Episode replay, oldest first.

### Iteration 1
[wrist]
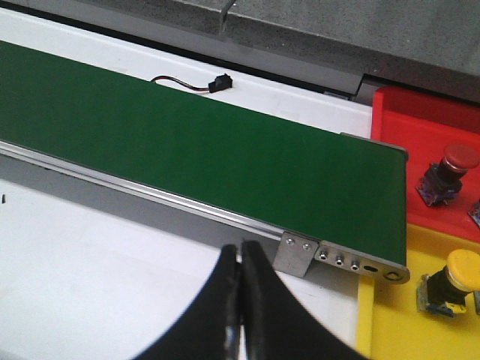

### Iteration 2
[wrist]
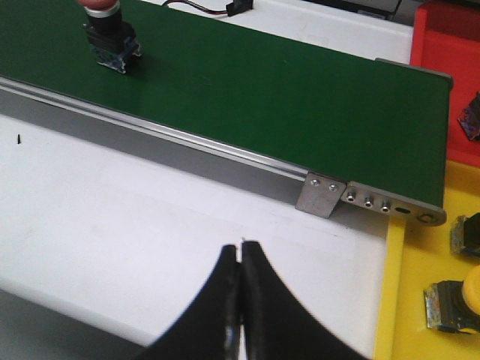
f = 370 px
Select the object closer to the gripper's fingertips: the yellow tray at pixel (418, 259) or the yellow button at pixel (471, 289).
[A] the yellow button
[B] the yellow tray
A
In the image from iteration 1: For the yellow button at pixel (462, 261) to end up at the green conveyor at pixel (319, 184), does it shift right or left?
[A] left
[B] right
A
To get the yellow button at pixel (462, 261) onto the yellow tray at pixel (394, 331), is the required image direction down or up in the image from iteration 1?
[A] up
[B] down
B
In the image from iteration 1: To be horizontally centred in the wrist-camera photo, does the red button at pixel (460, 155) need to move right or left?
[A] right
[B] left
B
